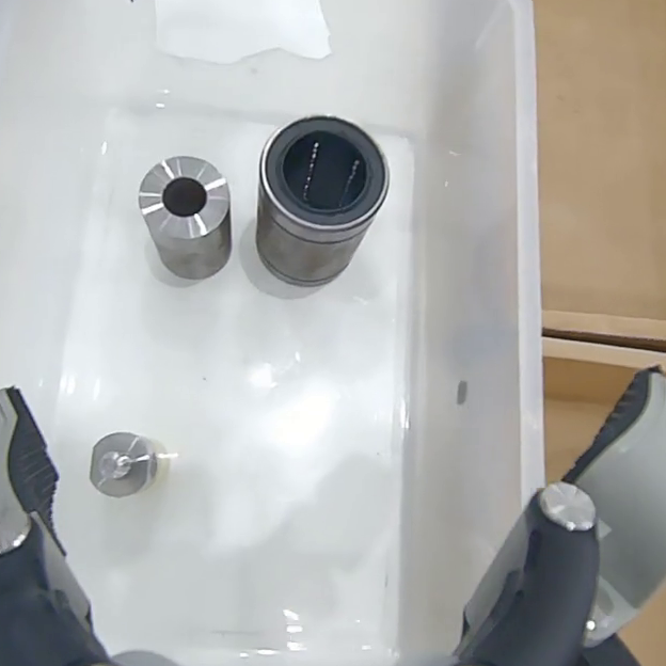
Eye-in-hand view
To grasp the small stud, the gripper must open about 27 mm.
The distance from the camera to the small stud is 196 mm.
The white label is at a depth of 217 mm.
